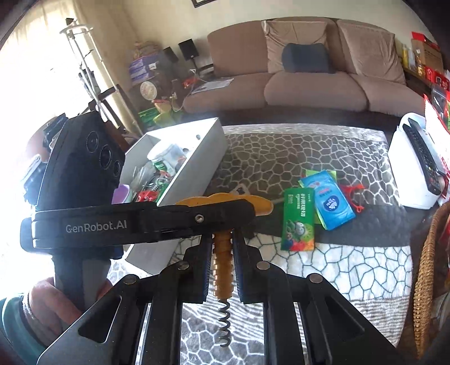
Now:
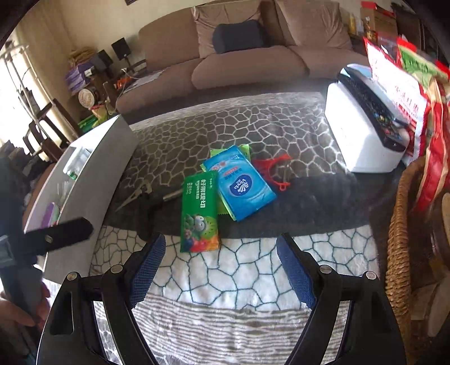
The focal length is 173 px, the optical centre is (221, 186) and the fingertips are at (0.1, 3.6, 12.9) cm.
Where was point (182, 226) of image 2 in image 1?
[284, 229]
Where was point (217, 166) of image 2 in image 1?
[313, 184]
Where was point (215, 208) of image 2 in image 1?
[312, 218]
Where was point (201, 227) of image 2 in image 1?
[301, 231]
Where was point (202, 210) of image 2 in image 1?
[302, 219]
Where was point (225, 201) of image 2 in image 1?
[319, 214]
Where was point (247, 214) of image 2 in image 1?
[335, 226]
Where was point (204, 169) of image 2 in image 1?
[302, 185]
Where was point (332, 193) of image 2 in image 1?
[389, 219]
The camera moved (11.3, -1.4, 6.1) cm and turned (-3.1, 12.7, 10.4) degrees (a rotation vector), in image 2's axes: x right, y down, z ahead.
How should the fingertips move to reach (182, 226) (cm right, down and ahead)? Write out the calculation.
Same point in image 1: (284, 229)
Lens distortion: too large to triangulate
Estimated depth ≈ 24.7 cm
Right of the camera ≈ -5.7 cm
Down from the camera ≈ 6.0 cm
From the fingertips = (right, down, depth) - fingertips = (-5.7, 6.0, 24.7) - (0.1, 3.6, 12.9) = (-5.8, 2.4, 11.8) cm
Between the fingers? no
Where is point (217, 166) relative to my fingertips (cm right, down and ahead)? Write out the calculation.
Same point in image 1: (313, 184)
Lens distortion: too large to triangulate
Estimated depth ≈ 28.3 cm
Right of the camera = (x - centre x) × depth / focal length = (217 - 221) × 28.3 / 173 = -0.7 cm
Down from the camera = (y - centre y) × depth / focal length = (166 - 186) × 28.3 / 173 = -3.3 cm
From the fingertips = (right, down, depth) - fingertips = (-0.7, -3.3, 28.3) - (0.1, 3.6, 12.9) = (-0.8, -6.9, 15.4) cm
Between the fingers? no
